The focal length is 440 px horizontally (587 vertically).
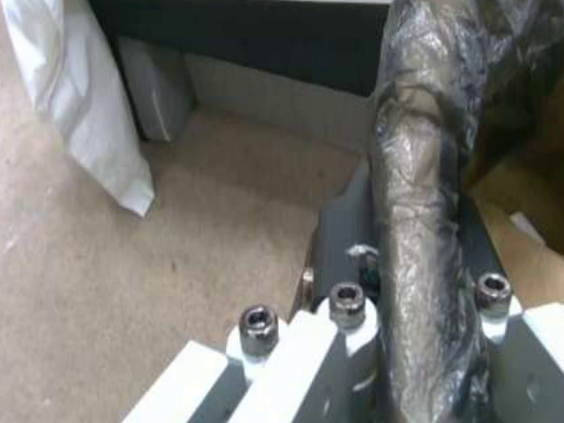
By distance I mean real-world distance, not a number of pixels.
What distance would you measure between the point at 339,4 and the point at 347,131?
25.2 cm

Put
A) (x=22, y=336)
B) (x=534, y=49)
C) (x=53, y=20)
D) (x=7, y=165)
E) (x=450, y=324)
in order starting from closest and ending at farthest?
(x=450, y=324)
(x=534, y=49)
(x=53, y=20)
(x=22, y=336)
(x=7, y=165)

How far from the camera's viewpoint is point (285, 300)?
22.42 inches

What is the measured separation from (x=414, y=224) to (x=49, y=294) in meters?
0.639

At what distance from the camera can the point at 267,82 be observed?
2.296 ft

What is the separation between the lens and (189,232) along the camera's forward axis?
65.4cm

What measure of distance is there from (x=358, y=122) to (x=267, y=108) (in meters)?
0.162

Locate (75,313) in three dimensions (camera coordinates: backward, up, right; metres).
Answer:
(-0.610, -0.100, -0.267)

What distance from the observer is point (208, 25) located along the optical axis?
22.03 inches

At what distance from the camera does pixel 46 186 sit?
0.752 m

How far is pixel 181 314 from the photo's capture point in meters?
0.582

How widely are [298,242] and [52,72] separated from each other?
34.1 cm

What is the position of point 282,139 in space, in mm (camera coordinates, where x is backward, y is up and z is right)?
(-738, 90, 3)

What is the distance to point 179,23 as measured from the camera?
581 millimetres

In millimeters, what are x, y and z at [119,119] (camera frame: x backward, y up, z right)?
(-622, 95, -219)

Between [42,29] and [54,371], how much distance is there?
0.993ft

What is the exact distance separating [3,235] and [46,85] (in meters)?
0.251

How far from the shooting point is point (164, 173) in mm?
730

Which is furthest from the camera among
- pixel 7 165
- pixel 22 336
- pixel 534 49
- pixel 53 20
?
pixel 7 165

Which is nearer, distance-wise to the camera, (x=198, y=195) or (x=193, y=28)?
(x=193, y=28)

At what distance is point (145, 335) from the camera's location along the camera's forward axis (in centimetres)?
57.6

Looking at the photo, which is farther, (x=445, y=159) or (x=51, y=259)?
(x=51, y=259)

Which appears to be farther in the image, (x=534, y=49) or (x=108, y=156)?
(x=108, y=156)
